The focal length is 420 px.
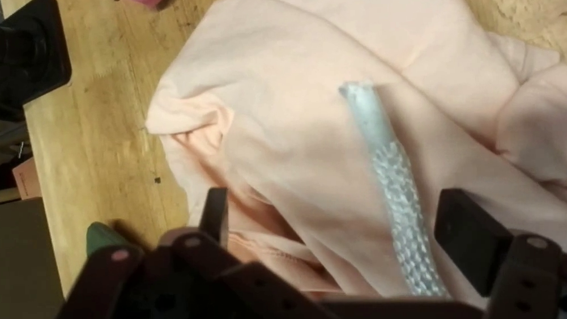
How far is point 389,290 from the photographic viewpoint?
188 millimetres

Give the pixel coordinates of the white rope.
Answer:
(399,189)

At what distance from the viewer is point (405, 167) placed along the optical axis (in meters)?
0.16

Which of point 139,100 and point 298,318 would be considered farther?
point 139,100

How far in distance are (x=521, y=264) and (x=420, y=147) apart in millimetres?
64

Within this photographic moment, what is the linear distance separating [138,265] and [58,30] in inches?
11.79

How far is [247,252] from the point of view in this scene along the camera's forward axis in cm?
21.6

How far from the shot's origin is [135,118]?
0.30 m

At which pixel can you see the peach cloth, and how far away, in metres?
(299, 110), 0.186 metres

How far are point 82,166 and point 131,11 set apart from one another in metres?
0.14

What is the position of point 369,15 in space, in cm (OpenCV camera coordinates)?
(3.6, -6.2, 17.8)

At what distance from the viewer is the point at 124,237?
32.4cm

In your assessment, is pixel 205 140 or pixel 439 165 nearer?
pixel 439 165

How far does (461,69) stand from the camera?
0.538ft

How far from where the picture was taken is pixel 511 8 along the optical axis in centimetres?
18.9

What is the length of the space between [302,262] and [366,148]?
0.224 ft

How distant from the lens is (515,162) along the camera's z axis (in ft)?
0.50

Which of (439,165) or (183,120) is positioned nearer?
(439,165)

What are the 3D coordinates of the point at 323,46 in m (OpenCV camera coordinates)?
(0.017, -0.050, 0.182)
